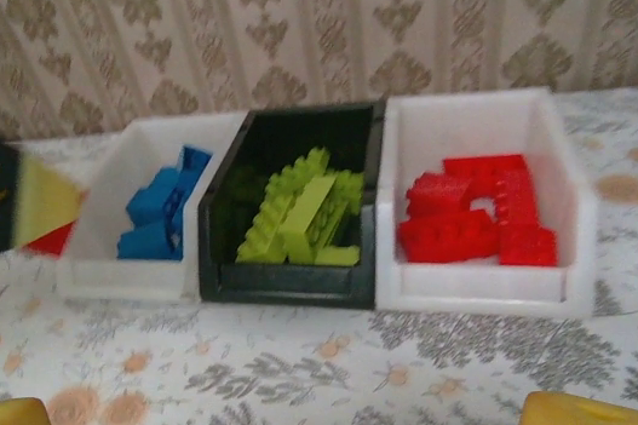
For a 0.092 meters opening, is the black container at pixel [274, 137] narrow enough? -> No
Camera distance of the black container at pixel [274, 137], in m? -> ~0.426 meters
